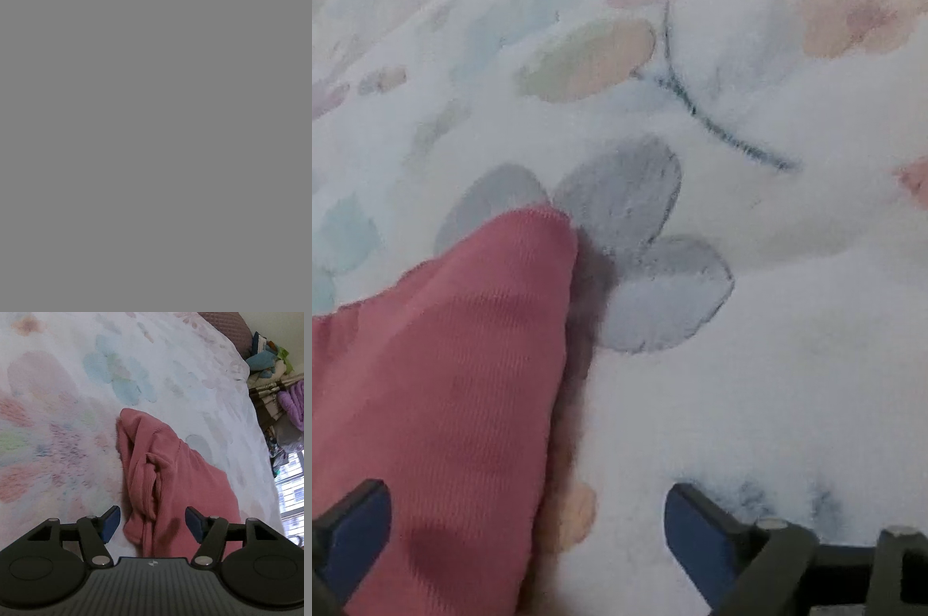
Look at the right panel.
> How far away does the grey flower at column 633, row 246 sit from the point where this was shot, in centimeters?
25.8 centimeters.
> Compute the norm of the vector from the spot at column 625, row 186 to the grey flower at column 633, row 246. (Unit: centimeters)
3.9 centimeters.
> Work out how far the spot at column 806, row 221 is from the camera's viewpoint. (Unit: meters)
0.218 meters.
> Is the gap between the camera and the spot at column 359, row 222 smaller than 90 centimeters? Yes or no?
Yes.
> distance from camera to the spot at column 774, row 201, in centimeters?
23.0 centimeters.
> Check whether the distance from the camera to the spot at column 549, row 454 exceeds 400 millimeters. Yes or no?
No.
